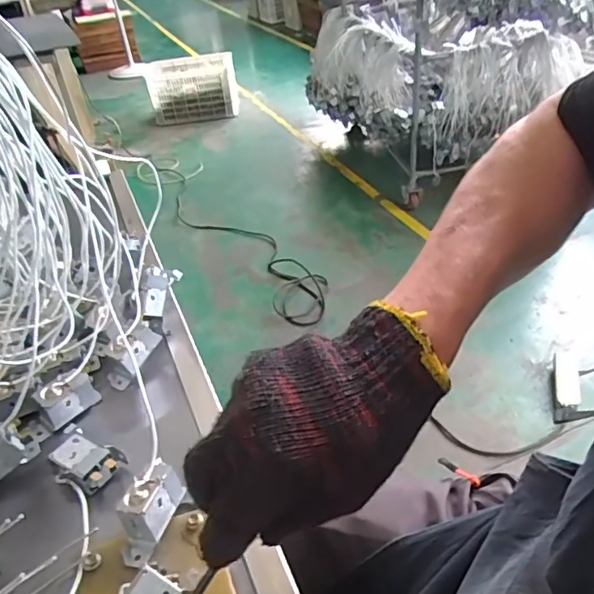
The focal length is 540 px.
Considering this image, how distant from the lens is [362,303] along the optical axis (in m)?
1.787

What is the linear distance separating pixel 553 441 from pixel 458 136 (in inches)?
43.39

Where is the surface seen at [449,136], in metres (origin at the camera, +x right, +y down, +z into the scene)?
(0.543, -0.571, 1.909)

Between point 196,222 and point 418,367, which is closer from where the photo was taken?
point 418,367

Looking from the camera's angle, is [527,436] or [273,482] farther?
[527,436]

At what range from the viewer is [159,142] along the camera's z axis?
109.42 inches

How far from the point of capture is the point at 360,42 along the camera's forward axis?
208.9 centimetres

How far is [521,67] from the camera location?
5.850 ft

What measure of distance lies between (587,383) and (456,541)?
1202 millimetres

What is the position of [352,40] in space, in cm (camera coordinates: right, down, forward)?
(21.2, -98.2, 205.7)

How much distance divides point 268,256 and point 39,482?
1.571m

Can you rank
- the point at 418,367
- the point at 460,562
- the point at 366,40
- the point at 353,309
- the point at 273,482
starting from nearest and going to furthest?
the point at 273,482
the point at 418,367
the point at 460,562
the point at 353,309
the point at 366,40

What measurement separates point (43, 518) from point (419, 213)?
5.832 feet

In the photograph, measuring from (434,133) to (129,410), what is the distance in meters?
1.691

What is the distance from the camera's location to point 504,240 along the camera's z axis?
0.317m

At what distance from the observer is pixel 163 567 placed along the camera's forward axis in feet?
1.227

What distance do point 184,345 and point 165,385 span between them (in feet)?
0.220

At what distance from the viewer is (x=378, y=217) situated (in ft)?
6.844

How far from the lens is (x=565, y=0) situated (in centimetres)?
160.5

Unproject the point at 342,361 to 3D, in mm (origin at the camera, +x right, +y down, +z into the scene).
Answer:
(23, 33, 276)

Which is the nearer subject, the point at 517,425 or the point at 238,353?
the point at 517,425

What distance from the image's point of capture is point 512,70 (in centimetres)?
178.8

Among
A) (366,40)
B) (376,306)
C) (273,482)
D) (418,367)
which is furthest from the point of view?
(366,40)
